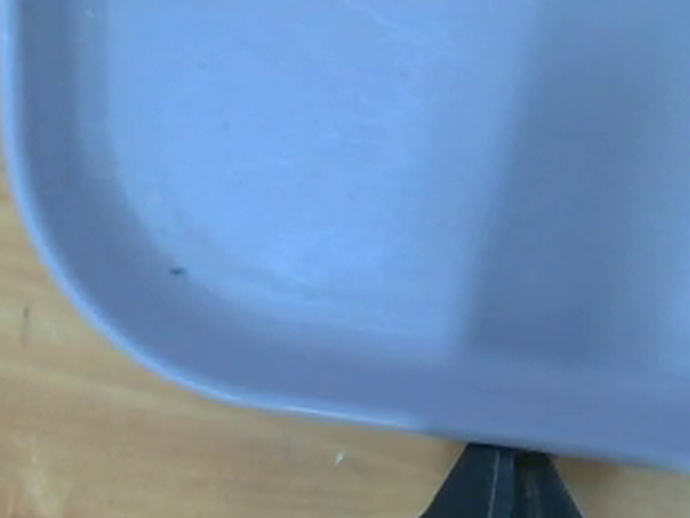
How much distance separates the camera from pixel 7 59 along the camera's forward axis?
14.0cm

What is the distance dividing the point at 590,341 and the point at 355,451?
41 millimetres

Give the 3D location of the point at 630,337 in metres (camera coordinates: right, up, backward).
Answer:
(0.042, -0.011, -0.137)

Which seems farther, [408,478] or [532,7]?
[408,478]

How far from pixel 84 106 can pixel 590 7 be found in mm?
71

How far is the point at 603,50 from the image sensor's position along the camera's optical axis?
12.7cm

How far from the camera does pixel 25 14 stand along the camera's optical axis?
0.455 ft

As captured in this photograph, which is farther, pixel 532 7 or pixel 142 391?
pixel 142 391

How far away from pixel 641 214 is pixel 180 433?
0.08 m

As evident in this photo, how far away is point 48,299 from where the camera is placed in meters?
0.15

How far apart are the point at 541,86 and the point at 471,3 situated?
0.01 meters

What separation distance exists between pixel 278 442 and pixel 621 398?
0.176 feet

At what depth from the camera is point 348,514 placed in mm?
155

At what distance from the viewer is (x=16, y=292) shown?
0.16 metres

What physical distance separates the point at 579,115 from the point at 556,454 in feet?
0.16

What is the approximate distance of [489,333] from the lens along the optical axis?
0.14 meters

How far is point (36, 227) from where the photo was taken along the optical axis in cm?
14.5

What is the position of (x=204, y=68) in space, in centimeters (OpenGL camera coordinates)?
(-1.8, 2.6, -14.0)

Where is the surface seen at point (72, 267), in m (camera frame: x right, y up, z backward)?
(-0.038, -0.002, -0.146)

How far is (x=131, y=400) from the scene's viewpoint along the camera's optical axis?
157 mm
